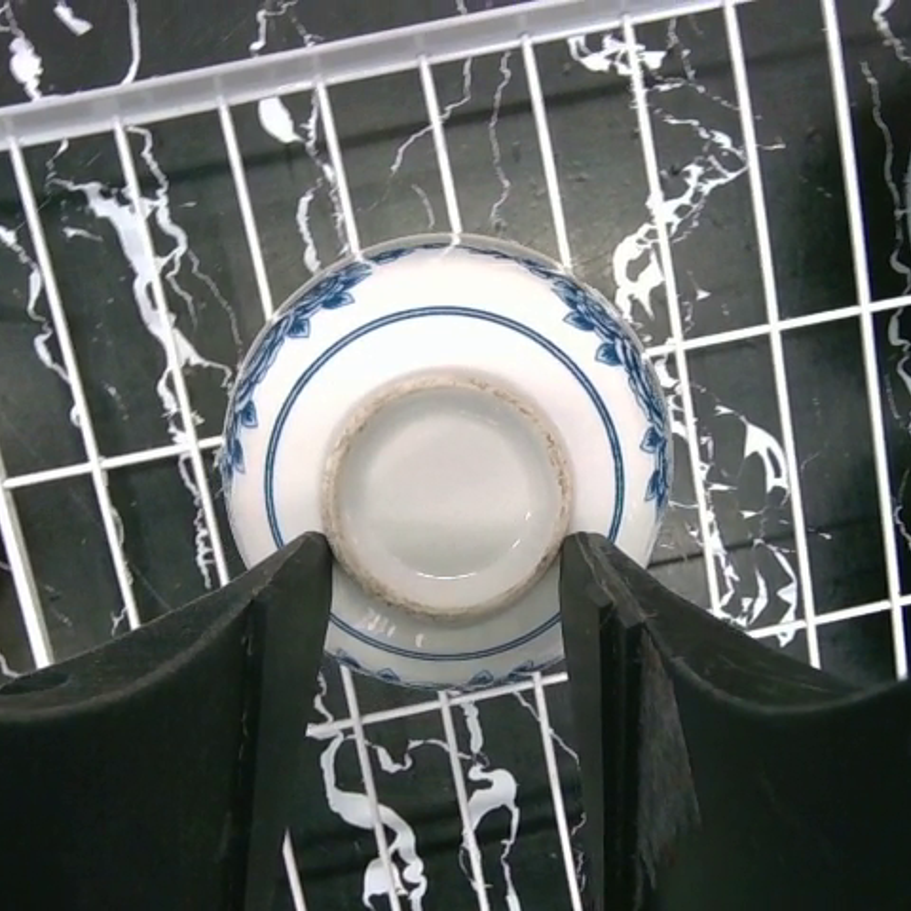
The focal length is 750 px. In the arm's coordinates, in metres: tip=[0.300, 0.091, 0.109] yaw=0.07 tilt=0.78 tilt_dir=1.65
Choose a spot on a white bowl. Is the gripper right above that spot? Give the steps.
White bowl: pixel (445, 409)
Going straight down, the gripper lands at: (446, 546)
Error right in the image ~ 0.000 m
Error up in the image ~ 0.027 m
Image right, in the arm's axes = (cos(yaw), sin(yaw)) = (cos(0.07), sin(0.07)) = (0.998, 0.070)
Image up, in the arm's axes = (-sin(yaw), cos(yaw)) = (-0.070, 0.998)
Move = error right * image right + error up * image up = 0.000 * (0.998, 0.070) + 0.027 * (-0.070, 0.998) = (-0.002, 0.027) m
Goal = tip + move = (0.300, 0.091) + (-0.002, 0.027) = (0.298, 0.118) m
Length of the move = sqrt((-0.002)**2 + 0.027**2) = 0.027 m
Lined up (within 0.02 m)? 0.027 >= 0.02, so no
